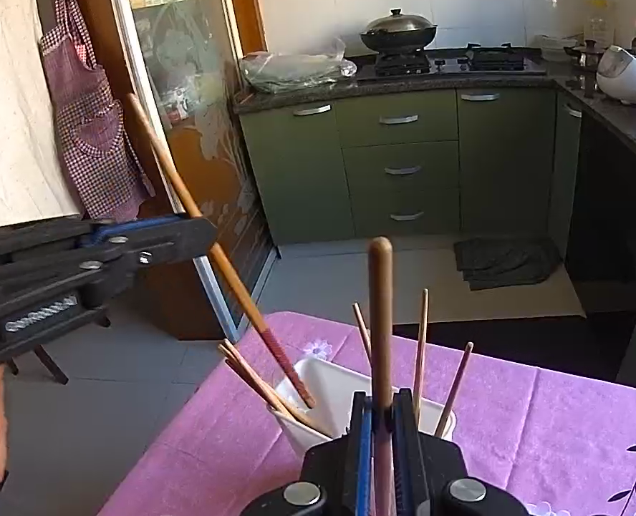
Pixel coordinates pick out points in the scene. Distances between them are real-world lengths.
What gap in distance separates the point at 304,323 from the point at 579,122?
1.207 m

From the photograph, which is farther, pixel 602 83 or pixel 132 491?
pixel 602 83

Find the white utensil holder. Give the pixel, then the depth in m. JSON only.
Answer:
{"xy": [324, 380], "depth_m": 0.367}

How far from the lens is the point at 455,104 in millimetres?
1560

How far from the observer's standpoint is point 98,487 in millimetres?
1250

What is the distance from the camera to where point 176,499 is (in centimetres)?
44.0

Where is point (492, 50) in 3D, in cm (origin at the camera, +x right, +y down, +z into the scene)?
(73.3, -93.9, 169.0)

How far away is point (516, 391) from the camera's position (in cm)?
46.6

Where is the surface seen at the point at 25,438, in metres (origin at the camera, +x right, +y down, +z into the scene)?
(-1.308, 0.727, 1.495)

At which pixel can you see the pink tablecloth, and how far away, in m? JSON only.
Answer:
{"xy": [556, 436], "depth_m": 0.401}

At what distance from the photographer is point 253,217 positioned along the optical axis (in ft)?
6.414

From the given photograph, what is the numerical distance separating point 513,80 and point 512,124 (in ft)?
0.605

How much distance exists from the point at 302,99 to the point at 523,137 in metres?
0.880

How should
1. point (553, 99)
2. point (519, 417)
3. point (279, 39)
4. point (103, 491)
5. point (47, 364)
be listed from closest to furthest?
point (519, 417) → point (103, 491) → point (553, 99) → point (47, 364) → point (279, 39)

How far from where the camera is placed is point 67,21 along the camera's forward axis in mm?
1043

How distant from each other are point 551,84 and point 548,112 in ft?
0.381

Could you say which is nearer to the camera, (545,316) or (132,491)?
(132,491)

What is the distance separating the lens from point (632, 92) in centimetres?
102.2

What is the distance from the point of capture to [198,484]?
453 mm
